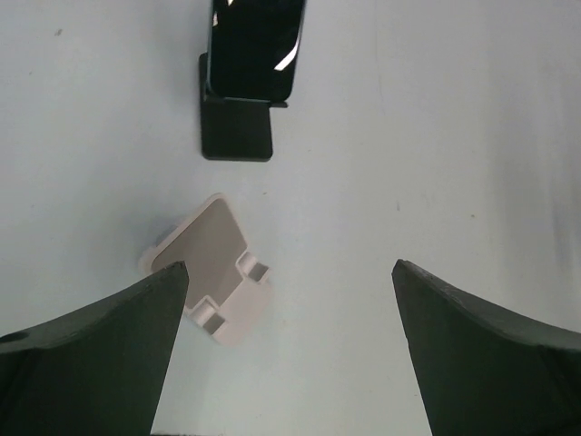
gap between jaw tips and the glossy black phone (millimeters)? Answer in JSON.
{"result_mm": 202}
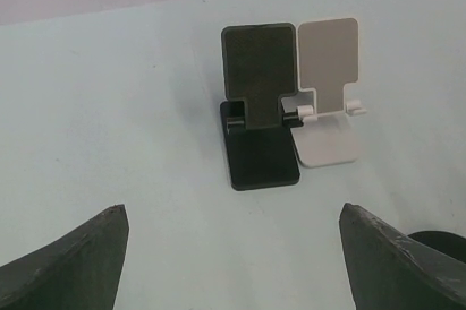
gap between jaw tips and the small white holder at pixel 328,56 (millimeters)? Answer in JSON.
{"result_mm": 307}
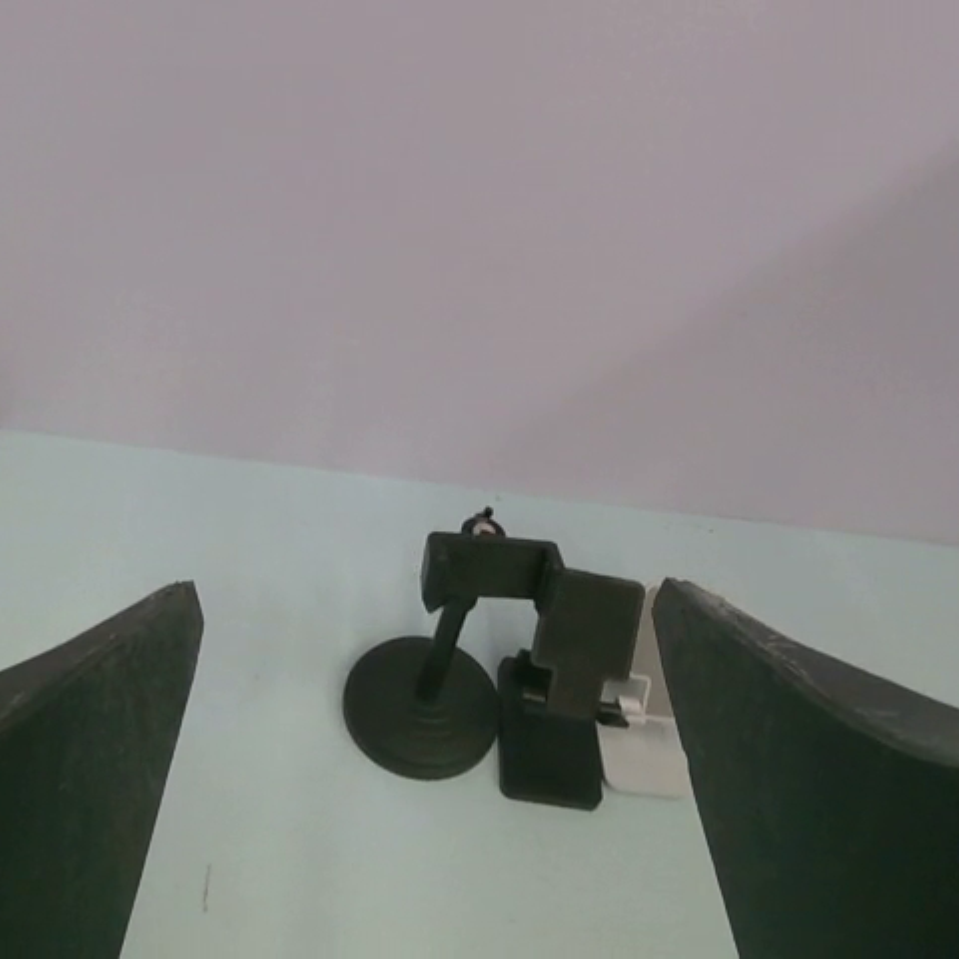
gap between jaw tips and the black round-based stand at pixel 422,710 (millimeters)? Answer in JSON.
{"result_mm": 411}
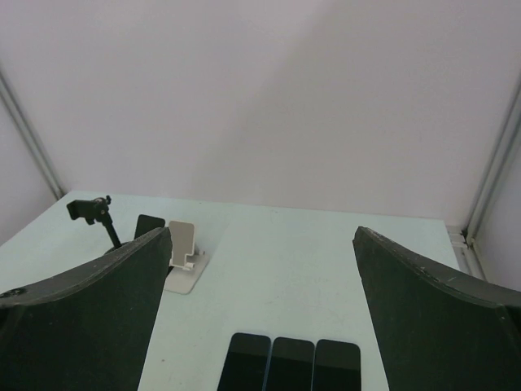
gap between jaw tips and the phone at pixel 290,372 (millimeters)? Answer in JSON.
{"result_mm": 431}
